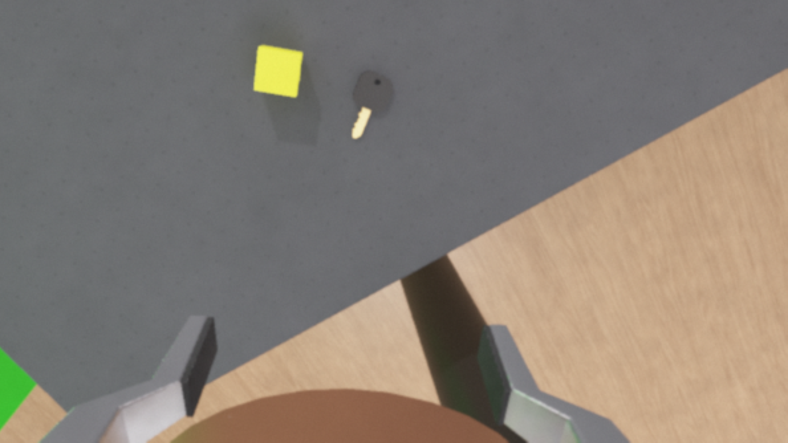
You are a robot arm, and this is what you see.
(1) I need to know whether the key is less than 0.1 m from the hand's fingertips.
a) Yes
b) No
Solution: b
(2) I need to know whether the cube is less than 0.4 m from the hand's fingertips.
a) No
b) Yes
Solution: b
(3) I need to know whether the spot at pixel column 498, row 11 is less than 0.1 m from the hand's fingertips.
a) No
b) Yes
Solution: a
